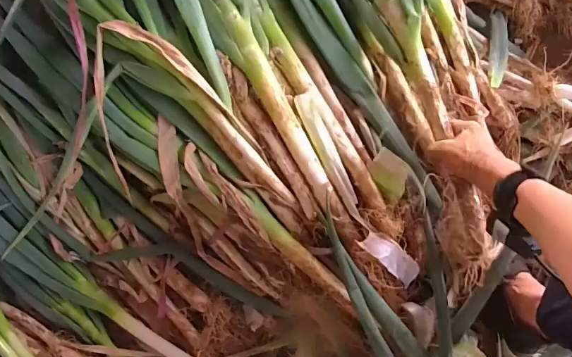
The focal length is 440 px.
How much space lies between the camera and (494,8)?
2.410 ft

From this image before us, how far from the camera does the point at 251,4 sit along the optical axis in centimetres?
55.2

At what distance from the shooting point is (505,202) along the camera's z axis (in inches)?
15.52

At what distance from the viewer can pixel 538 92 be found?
1.968ft

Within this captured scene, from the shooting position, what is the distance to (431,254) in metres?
0.56

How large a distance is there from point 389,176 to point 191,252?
309mm

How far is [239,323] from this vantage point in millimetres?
633

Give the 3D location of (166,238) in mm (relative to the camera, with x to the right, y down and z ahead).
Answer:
(-182, 86, 635)

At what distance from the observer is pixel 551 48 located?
0.72 metres

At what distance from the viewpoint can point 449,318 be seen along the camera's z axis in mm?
529

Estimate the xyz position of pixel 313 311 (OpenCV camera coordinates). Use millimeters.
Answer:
(36, 190, 602)

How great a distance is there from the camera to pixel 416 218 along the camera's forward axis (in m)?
0.58

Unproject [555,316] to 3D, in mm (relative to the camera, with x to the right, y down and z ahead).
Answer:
(351, 182, 471)
